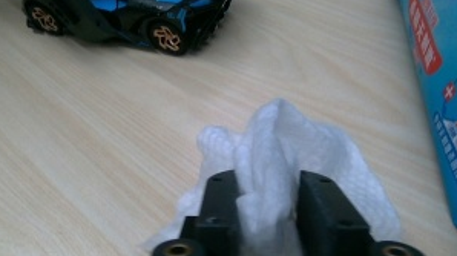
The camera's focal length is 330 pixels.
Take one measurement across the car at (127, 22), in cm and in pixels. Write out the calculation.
Real size ≈ 12.9 cm
Endpoints: (26, 22), (220, 22)
Size in the image = 220 - 26 = 194 px
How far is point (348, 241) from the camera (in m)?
0.072
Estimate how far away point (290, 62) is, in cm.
19.1
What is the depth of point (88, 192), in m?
0.148
